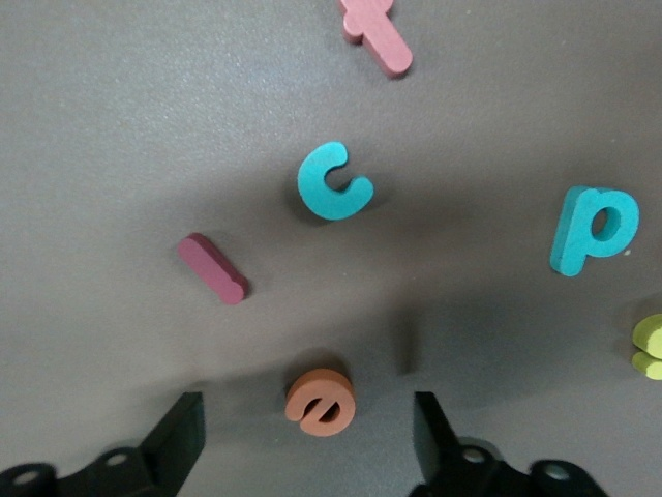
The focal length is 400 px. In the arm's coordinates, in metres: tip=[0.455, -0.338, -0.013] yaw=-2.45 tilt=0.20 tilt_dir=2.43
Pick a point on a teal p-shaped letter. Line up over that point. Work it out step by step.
Teal p-shaped letter: pixel (575, 240)
Going straight down, the gripper lands at: (309, 404)
Gap right in the image ≈ 0.095 m
Gap up in the image ≈ 0.069 m
Image right, in the arm's axes = (cos(yaw), sin(yaw)) = (cos(-2.45), sin(-2.45)) = (-0.770, -0.638)
Image up, in the arm's axes = (-sin(yaw), cos(yaw)) = (0.638, -0.770)
Move = gap right × image right + gap up × image up = 0.095 × (-0.770, -0.638) + 0.069 × (0.638, -0.770) = (-0.029, -0.114) m
Goal = tip + move = (0.455, -0.338) + (-0.029, -0.114) = (0.426, -0.452) m
Length of the move = √((-0.029)² + (-0.114)²) = 0.118 m
Lined up to begin with (within 0.02 m)? 0.118 ≥ 0.02, so no
